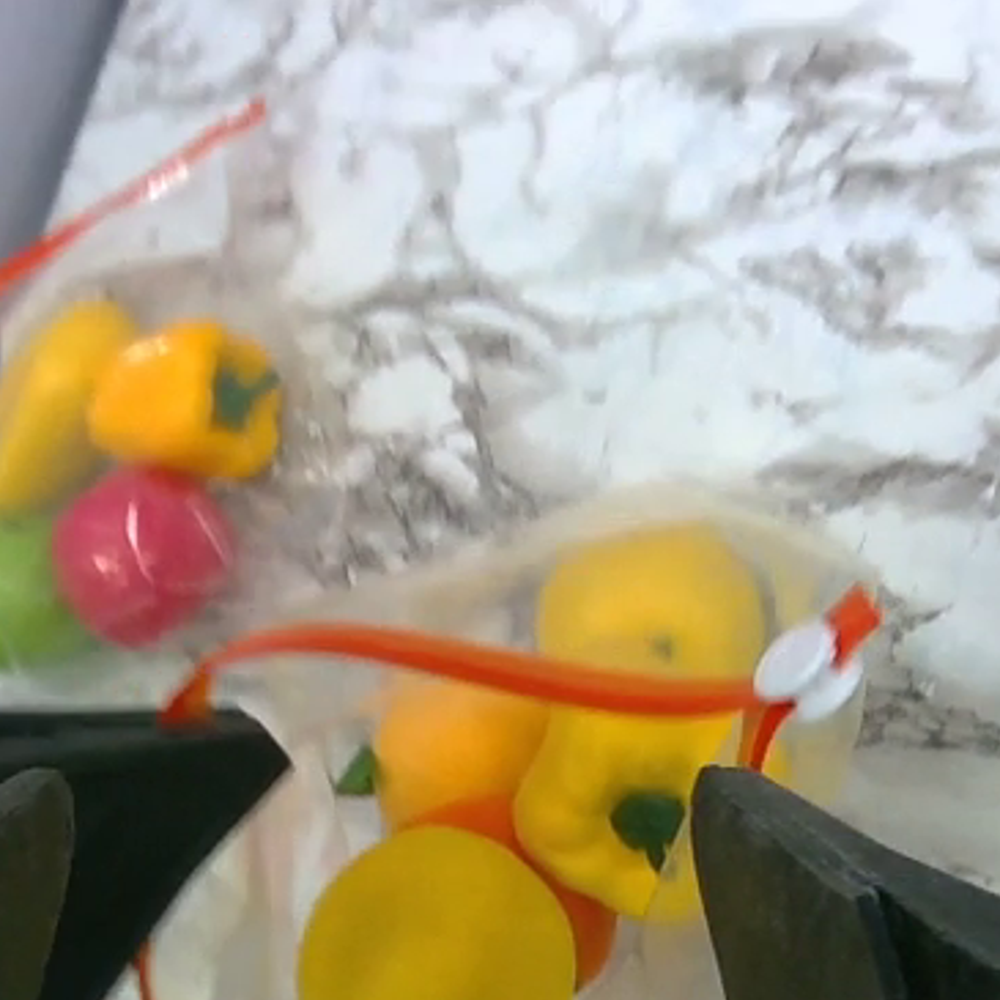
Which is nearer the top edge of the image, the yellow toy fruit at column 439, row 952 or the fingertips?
The fingertips

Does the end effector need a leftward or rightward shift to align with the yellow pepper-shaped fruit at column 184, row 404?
left

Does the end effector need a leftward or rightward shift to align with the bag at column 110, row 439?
left

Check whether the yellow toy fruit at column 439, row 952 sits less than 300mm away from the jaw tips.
Yes

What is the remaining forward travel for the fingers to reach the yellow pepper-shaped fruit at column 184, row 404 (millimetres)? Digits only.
306

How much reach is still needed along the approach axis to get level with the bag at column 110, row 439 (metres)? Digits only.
0.312

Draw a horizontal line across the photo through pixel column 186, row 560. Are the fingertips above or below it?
Below

